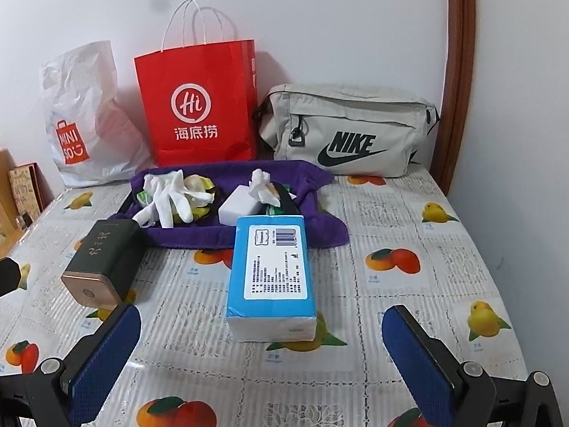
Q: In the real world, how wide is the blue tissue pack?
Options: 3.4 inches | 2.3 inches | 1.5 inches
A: 3.4 inches
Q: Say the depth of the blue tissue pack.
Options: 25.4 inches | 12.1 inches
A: 12.1 inches
